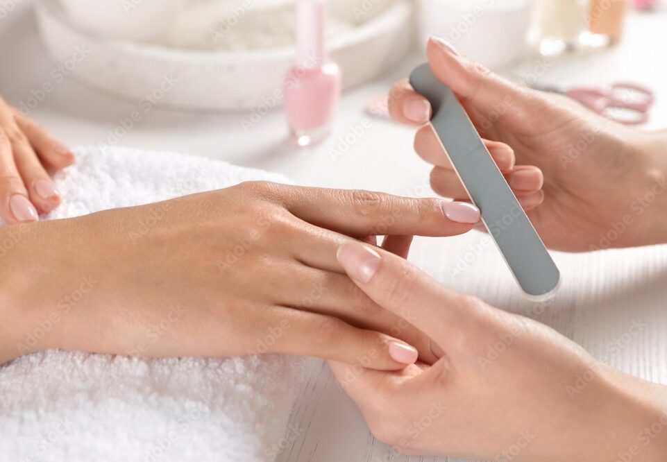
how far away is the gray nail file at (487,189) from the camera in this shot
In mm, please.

522 millimetres

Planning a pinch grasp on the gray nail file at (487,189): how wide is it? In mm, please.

16 millimetres

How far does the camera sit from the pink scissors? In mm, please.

734 millimetres

